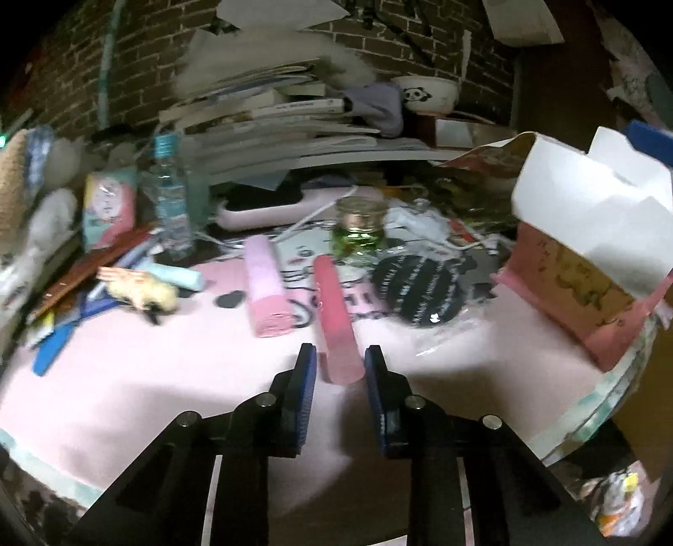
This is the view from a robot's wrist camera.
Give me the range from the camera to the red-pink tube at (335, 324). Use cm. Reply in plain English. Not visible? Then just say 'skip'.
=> Depth: 14 centimeters.
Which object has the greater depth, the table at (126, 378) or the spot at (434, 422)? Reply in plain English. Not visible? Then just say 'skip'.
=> The table at (126, 378) is the more distant one.
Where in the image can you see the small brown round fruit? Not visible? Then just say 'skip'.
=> skip
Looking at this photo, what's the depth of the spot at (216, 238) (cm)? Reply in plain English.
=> 24 centimeters, roughly.
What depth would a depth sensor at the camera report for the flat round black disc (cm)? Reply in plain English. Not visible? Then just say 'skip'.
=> 16 centimeters, roughly.
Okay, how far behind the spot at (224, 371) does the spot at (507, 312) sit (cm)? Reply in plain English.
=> Just about 5 centimeters.
